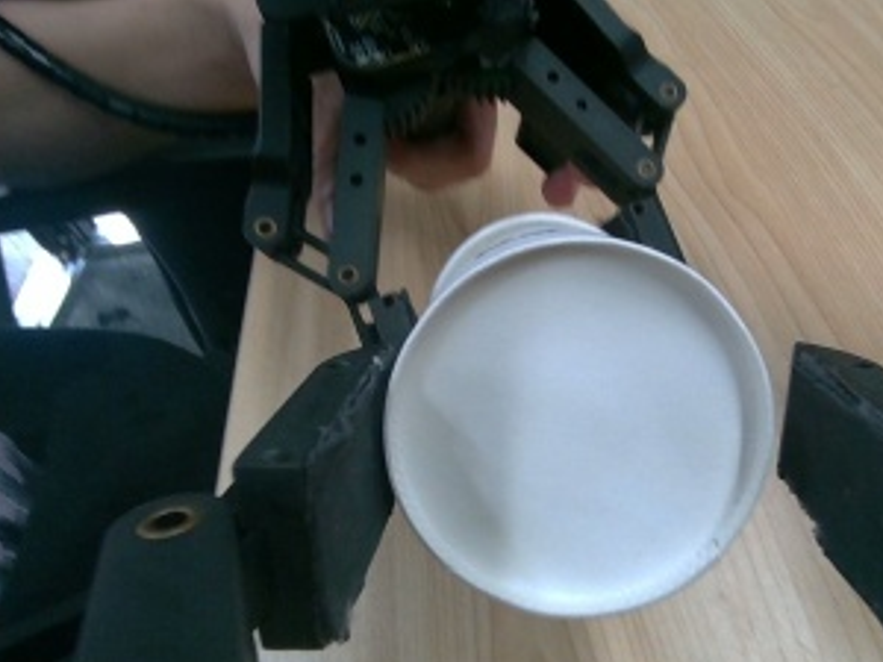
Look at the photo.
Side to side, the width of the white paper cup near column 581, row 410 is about 0.051m.
